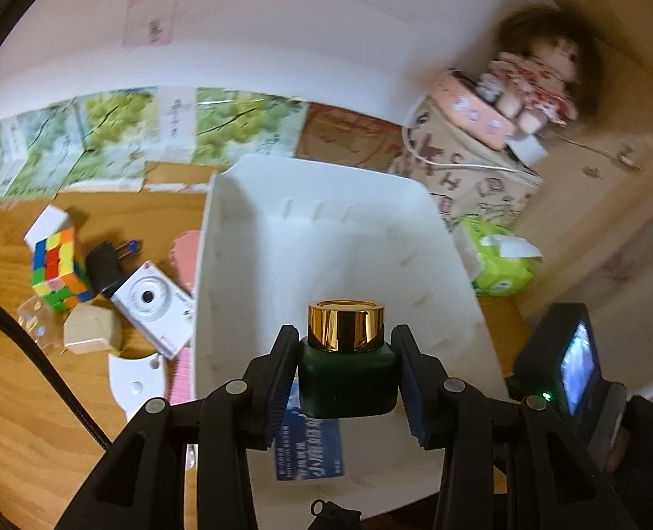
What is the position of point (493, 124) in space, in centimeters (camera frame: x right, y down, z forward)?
(20.3, -17.3, 27.0)

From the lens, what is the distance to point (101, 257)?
216mm

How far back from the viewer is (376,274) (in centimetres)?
32.8

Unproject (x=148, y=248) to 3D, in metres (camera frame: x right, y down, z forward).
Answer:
(-0.195, -0.017, 0.264)

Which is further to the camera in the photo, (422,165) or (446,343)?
(422,165)

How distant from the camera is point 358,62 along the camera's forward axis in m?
0.29

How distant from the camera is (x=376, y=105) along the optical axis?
1.153 ft

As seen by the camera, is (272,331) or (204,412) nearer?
(204,412)

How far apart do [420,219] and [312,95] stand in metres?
0.22

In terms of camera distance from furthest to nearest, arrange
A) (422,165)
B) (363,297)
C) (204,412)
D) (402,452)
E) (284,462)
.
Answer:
(422,165) → (363,297) → (402,452) → (284,462) → (204,412)

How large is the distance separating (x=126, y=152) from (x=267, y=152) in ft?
0.76

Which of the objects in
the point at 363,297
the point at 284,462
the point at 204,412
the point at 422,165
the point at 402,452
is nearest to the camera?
the point at 204,412

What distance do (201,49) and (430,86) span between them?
316mm

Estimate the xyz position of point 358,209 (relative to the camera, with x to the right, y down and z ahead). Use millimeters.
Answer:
(37, -66, 327)

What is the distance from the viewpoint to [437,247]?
283mm

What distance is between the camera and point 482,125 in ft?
0.89

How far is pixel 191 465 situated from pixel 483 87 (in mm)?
510

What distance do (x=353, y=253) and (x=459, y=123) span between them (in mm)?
206

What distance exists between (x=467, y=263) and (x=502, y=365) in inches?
5.88

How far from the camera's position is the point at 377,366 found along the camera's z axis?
3.69 inches

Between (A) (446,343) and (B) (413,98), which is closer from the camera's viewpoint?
(A) (446,343)

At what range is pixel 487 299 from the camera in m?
0.36

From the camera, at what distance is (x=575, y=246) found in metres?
0.28
